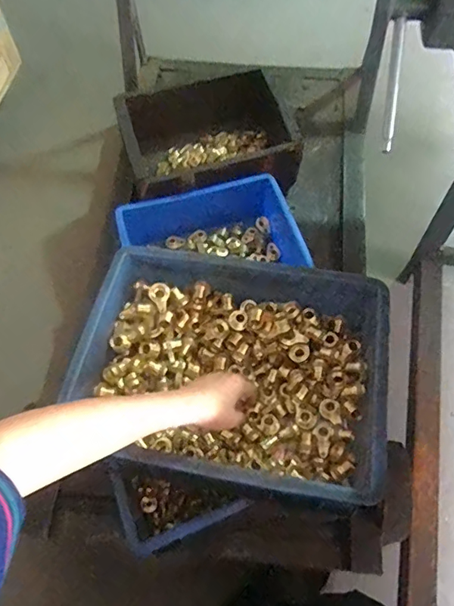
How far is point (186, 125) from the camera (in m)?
0.997
